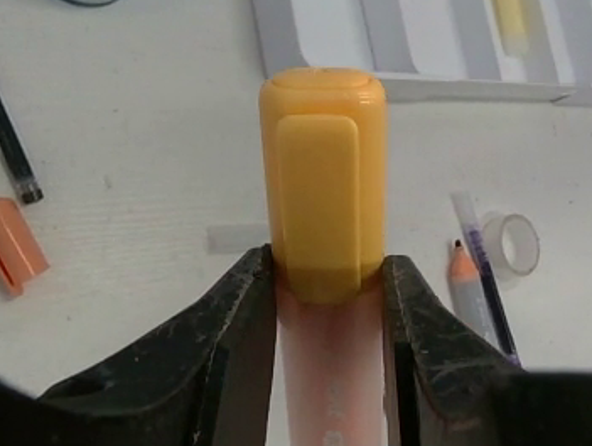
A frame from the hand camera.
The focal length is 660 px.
- the spot at pixel (429,276) depth value: 0.475 m
- camera depth of the spot at pixel (468,286): 0.482 m
- the spot at pixel (81,348) camera depth: 0.340 m
- farther item, the spot at pixel (129,306) vs the spot at pixel (366,269): the spot at pixel (129,306)
